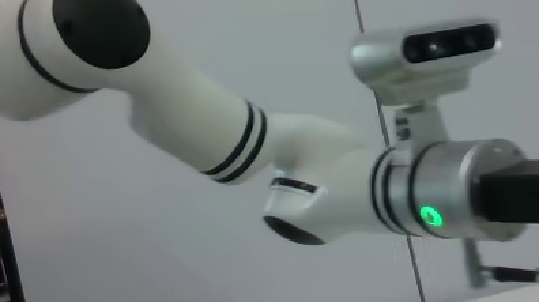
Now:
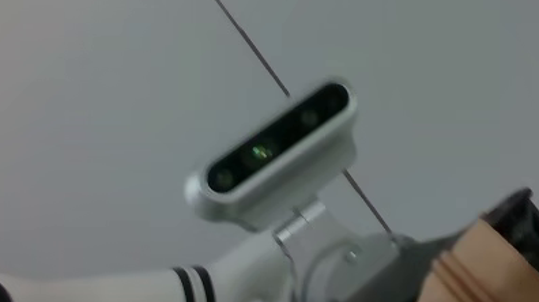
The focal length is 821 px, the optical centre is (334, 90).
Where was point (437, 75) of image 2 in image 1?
[496, 81]
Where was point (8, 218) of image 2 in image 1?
hidden
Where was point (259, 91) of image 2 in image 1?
[342, 28]
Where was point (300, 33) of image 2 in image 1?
out of view
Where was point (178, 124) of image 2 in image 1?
[264, 25]
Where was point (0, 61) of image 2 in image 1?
out of view
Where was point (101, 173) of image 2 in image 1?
[180, 37]
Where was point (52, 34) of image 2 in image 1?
out of view
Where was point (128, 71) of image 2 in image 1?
out of view
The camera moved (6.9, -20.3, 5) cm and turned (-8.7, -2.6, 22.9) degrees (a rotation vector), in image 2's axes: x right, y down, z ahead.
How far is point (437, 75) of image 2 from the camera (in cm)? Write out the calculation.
Match in image 1: (496, 81)
Lens distortion: small
Corrected for the turn = (496, 81) rotated by (8.7, 2.6, -22.9) degrees = (496, -114)
Parallax in y = -114 - 75 = -189 px
Pixels from centre = -114 - 90 = -204 px
Depth = (focal length * move down - pixels from centre * move ahead) / parallax = (821 * (-20.3) - (-204) * 5) / (-189) = (-16666.3 - (-1020)) / (-189) = -15646.3 / (-189) = 82.8 cm
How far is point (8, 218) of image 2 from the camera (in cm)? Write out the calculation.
Match in image 1: hidden, so can't triangulate
Estimated depth ~ 79.6 cm
